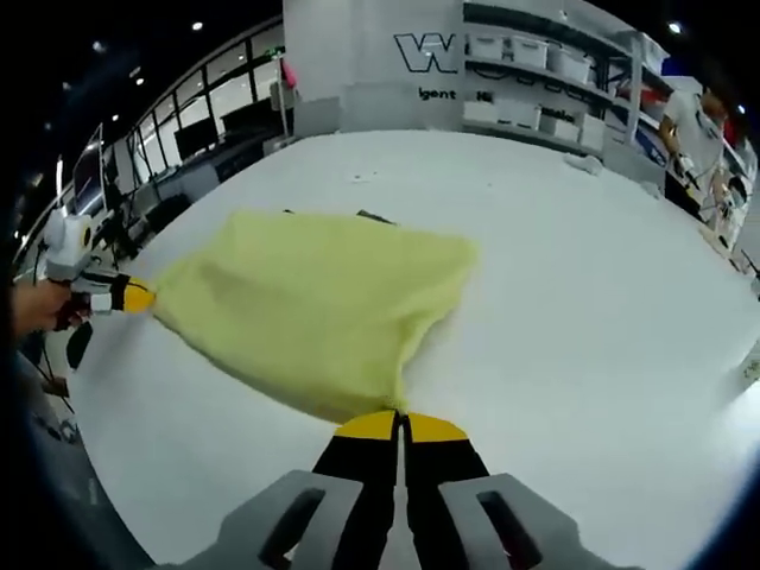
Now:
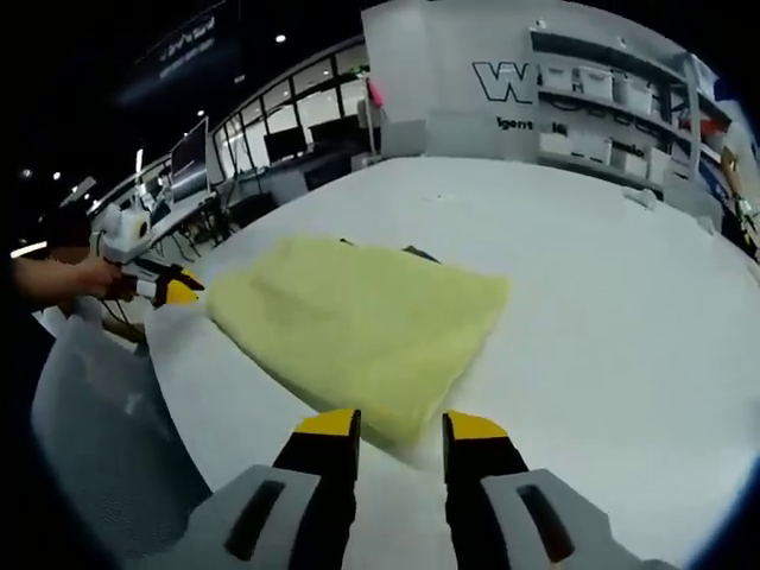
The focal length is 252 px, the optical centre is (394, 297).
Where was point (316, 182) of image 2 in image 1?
[228, 174]
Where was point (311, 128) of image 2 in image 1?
[223, 118]
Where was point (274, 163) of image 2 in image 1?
[186, 160]
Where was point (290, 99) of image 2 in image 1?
[203, 90]
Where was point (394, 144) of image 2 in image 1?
[308, 123]
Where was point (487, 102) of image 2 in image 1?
[408, 74]
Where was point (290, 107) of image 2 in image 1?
[203, 98]
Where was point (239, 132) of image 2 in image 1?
[152, 132]
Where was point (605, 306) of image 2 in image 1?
[589, 310]
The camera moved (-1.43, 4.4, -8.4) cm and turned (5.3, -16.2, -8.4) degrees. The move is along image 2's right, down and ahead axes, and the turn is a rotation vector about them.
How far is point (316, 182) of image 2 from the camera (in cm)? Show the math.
Same point in image 1: (228, 174)
Lens distortion: too large to triangulate
Estimated depth ~ 208.1 cm
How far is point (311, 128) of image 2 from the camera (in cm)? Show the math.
Same point in image 1: (223, 118)
Lens distortion: too large to triangulate
Estimated depth ~ 325.6 cm
